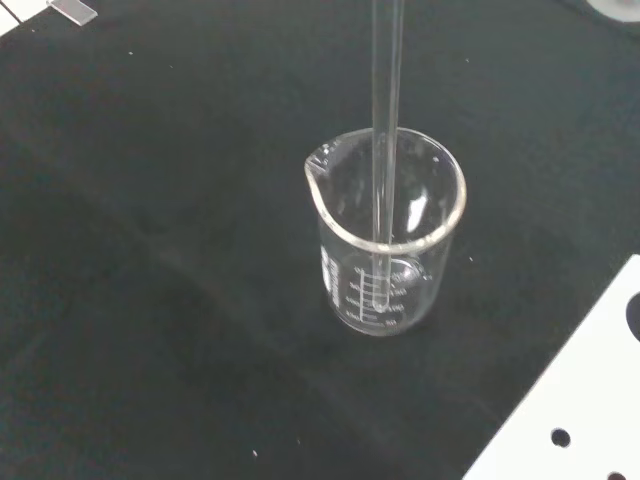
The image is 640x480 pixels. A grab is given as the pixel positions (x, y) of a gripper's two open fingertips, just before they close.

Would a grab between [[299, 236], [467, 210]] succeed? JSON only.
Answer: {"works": true}

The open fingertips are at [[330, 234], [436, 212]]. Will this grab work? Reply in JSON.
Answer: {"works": false, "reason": "too_narrow"}

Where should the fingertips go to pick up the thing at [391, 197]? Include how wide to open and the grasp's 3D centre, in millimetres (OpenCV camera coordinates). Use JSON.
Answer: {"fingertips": [[287, 213], [474, 229]], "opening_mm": 90, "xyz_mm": [27, -9, 294]}

